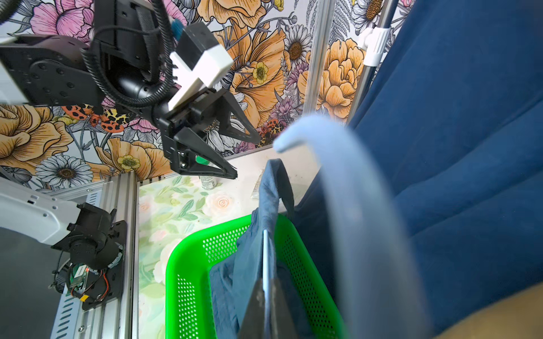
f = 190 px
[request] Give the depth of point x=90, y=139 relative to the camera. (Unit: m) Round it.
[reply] around 0.55 m
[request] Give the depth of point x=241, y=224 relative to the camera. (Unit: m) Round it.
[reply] around 0.42 m
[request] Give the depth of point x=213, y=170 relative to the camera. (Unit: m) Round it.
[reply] around 0.25 m
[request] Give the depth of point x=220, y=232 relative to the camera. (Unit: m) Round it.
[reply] around 0.41 m
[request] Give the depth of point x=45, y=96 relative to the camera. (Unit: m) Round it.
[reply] around 0.22 m
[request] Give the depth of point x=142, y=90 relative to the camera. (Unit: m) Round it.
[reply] around 0.24 m
